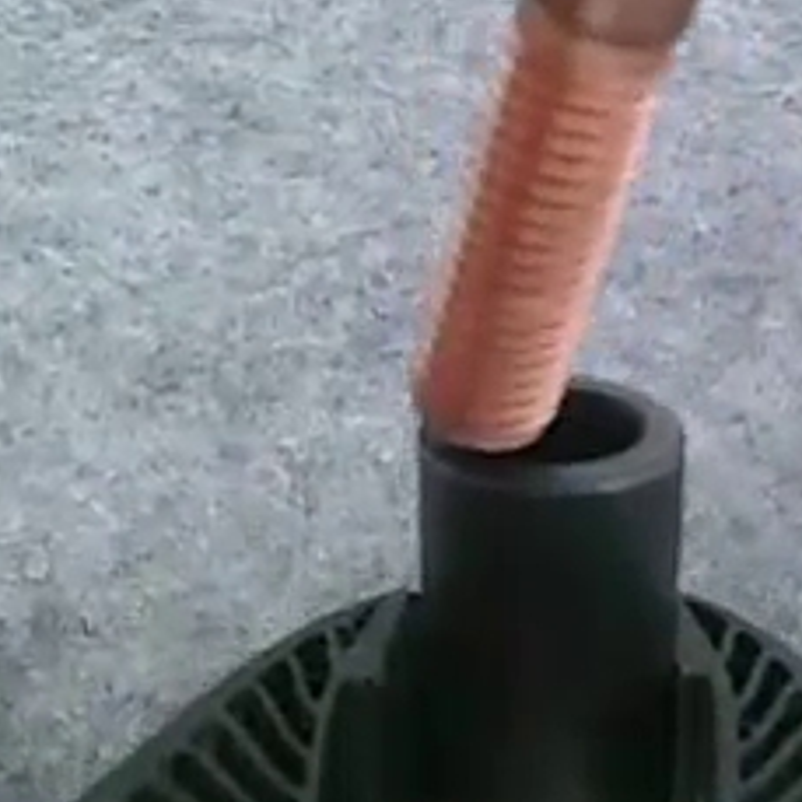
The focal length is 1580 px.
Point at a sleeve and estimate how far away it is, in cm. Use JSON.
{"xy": [548, 646], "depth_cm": 11.6}
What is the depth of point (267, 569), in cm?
25.3
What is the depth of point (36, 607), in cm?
24.4
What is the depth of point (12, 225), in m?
0.289
